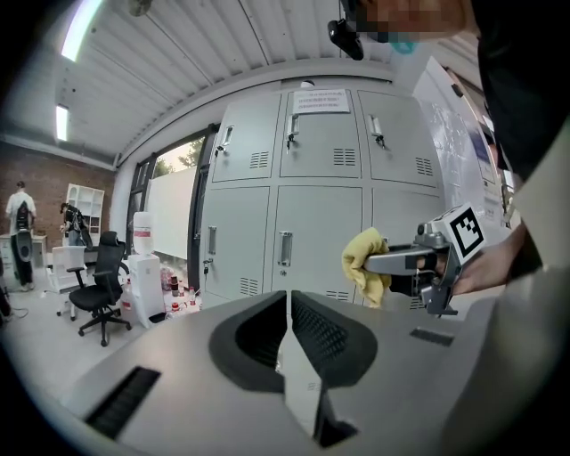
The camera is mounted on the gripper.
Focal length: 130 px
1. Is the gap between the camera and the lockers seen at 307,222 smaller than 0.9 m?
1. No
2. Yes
2
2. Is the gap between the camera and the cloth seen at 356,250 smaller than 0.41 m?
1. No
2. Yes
2
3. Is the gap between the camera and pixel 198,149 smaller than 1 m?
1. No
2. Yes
1
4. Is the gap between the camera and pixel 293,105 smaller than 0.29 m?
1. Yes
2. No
2
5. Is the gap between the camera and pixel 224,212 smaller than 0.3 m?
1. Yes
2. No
2
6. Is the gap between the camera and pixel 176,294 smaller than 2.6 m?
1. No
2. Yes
2
